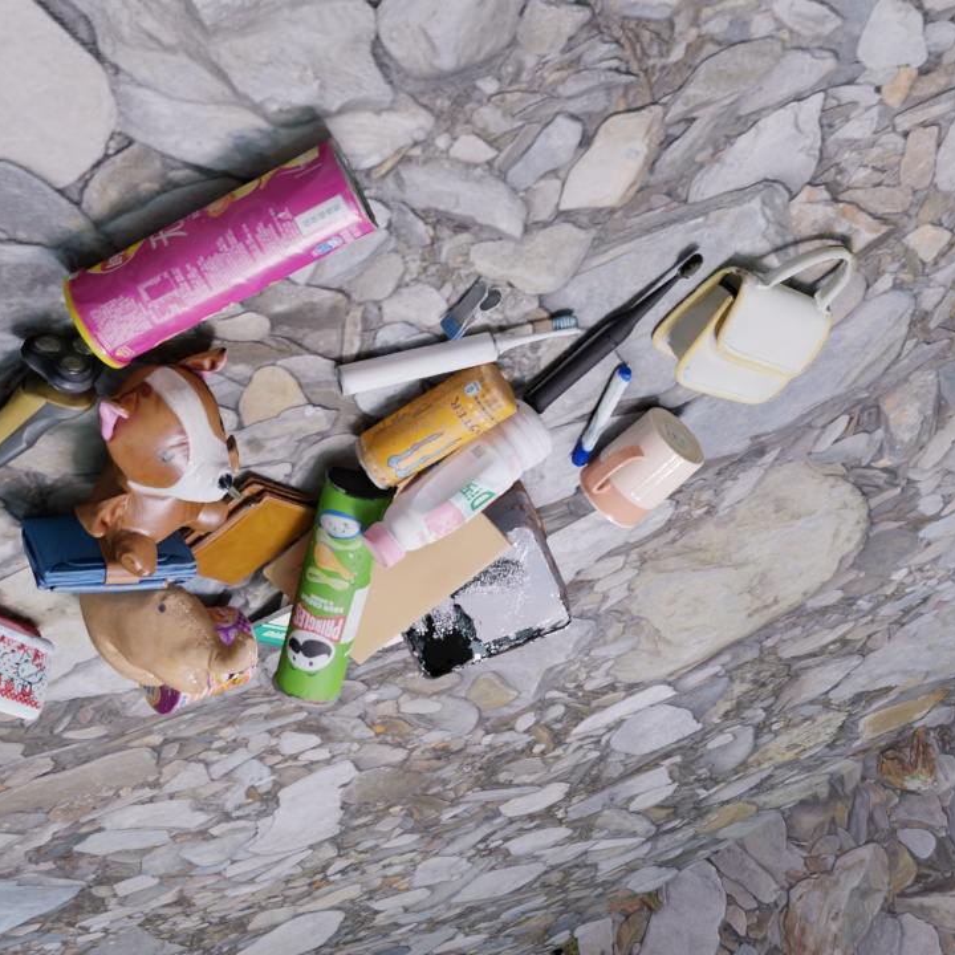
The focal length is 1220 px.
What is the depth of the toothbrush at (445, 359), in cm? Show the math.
Edges: (338, 382), (579, 325)
Real span parallel to the image plane ≈ 21.4 cm
Apparent span = √((579 − 338)² + (382 − 325)²) = 248 px
Depth = focal length × real span / apparent span = 1220 × 21.4 / 248 = 105.3 cm
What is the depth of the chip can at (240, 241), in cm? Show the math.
Edges: (77, 331), (355, 182)
Real span parallel to the image plane ≈ 21.7 cm
Apparent span = √((355 − 77)² + (331 − 182)²) = 315 px
Depth = focal length × real span / apparent span = 1220 × 21.7 / 315 = 84.0 cm
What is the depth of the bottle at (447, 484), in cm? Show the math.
Edges: (371, 552), (546, 426)
Real span parallel to the image plane ≈ 20.0 cm
Apparent span = √((546 − 371)² + (552 − 426)²) = 216 px
Depth = focal length × real span / apparent span = 1220 × 20.0 / 216 = 113.0 cm
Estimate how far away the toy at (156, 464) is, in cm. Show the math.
Edges: (153, 364), (153, 572)
Real span parallel to the image plane ≈ 16.6 cm
Apparent span = 572 − 364 = 208 px
Depth = focal length × real span / apparent span = 1220 × 16.6 / 208 = 97.4 cm
